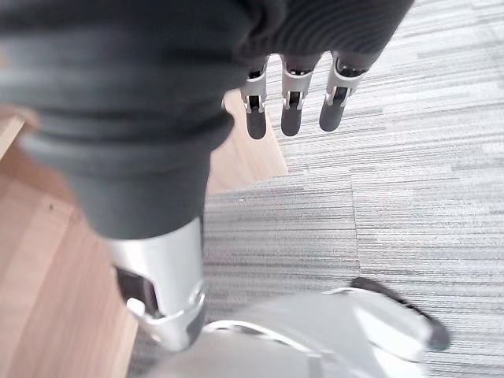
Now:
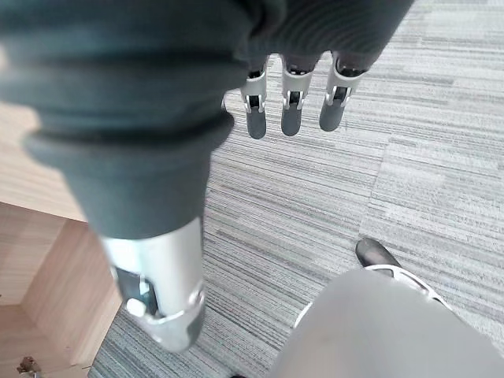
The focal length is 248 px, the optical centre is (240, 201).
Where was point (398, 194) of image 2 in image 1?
[380, 218]
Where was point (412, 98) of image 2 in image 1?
[354, 133]
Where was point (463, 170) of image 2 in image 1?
[425, 180]
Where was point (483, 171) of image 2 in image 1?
[442, 176]
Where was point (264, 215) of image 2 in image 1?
[259, 277]
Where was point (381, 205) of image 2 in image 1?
[369, 233]
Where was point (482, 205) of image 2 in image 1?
[456, 206]
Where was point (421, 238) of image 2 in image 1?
[420, 254]
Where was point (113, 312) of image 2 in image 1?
out of view
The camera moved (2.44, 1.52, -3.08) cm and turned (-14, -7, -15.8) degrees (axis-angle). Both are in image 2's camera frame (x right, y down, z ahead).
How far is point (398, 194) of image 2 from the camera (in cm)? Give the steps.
Same point in image 1: (380, 218)
Lens distortion: small
With the camera's turn undone = (380, 218) rotated by (14, 7, 15.8) degrees = (419, 202)
Shift in x = 419 - 398 = 21 px
Pixels from centre = 419 - 240 = 179 px
Depth = (focal length * move right - pixels from centre * move ahead) / shift = (248 * 2.44 - 179 * (-3.08)) / 21 = (605.12 - (-551.32)) / 21 = 1156.44 / 21 = 55.1 cm
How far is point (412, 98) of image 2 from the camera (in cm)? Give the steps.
Same point in image 1: (354, 133)
Lens distortion: small
With the camera's turn undone = (354, 133) rotated by (14, 7, 15.8) degrees = (432, 100)
Shift in x = 432 - 412 = 20 px
Pixels from centre = 432 - 240 = 192 px
Depth = (focal length * move right - pixels from centre * move ahead) / shift = (248 * 2.44 - 192 * (-3.08)) / 20 = (605.12 - (-591.36)) / 20 = 1196.48 / 20 = 59.8 cm
